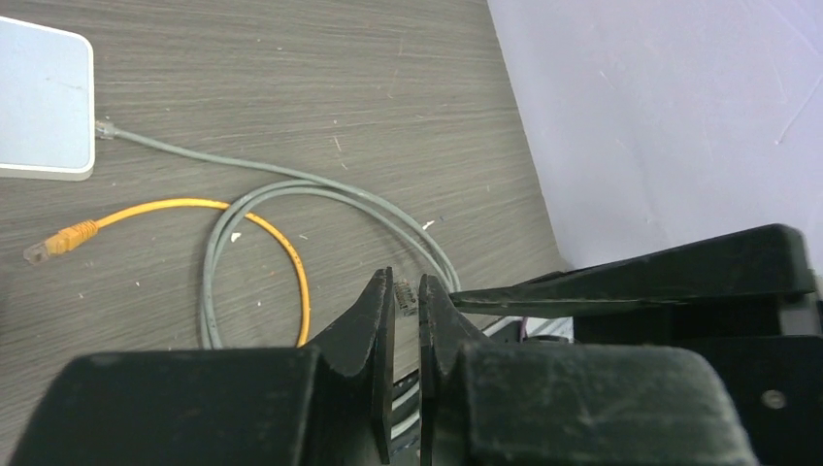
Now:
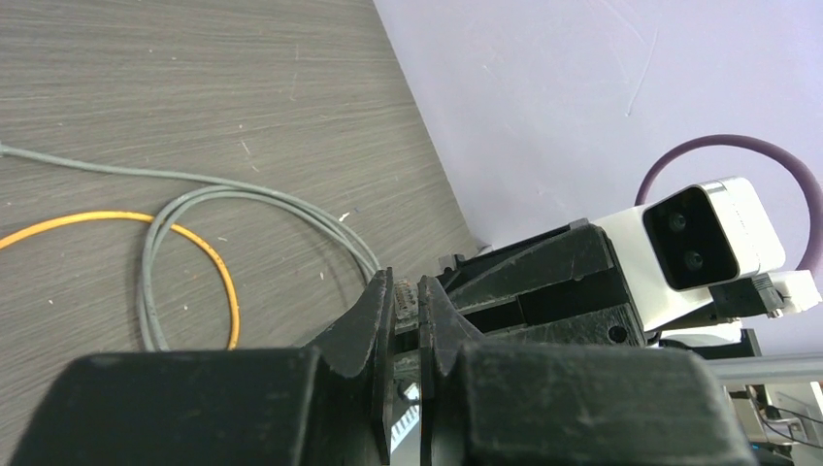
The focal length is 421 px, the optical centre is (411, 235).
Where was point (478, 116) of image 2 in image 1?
[587, 129]
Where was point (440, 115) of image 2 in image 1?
[543, 123]
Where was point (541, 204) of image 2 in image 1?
[648, 234]
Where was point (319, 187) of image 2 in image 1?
[406, 191]
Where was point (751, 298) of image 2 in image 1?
moved
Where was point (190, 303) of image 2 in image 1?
[264, 300]
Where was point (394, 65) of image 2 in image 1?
[500, 66]
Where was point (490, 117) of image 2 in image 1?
[601, 131]
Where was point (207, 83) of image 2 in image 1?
[308, 76]
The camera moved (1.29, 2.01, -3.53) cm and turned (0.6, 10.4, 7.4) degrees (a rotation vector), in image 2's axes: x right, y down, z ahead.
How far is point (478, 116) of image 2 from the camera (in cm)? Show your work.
Match in image 1: (587, 129)
Lens distortion: small
Without the rotation = (587, 129) rotated by (-0.6, -10.4, -7.4) degrees = (489, 123)
Shift in x = 489 - 478 = 11 px
Pixels from centre = 489 - 411 = 78 px
Depth = (focal length * move right - pixels from centre * move ahead) / shift = (421 * 1.29 - 78 * (-3.53)) / 11 = (543.09 - (-275.34)) / 11 = 818.43 / 11 = 74.4 cm
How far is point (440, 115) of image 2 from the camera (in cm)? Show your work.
Match in image 1: (543, 123)
Lens distortion: small
Without the rotation = (543, 123) rotated by (-0.6, -10.4, -7.4) degrees = (448, 121)
Shift in x = 448 - 440 = 8 px, too small to triangulate
Depth by eye ≈ 77.7 cm
